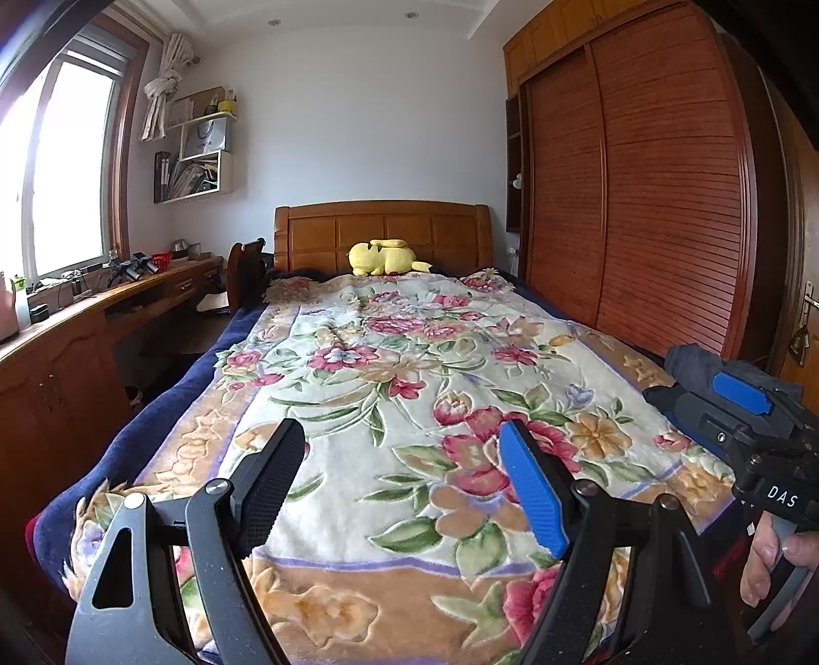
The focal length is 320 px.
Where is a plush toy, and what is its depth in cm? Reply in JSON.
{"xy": [382, 257], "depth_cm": 169.2}
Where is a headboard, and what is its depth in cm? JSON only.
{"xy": [450, 236], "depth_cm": 195.2}
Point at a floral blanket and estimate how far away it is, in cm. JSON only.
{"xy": [399, 536], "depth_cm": 36.0}
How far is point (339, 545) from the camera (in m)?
0.342
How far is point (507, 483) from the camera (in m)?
0.451
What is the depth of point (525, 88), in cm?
144.4
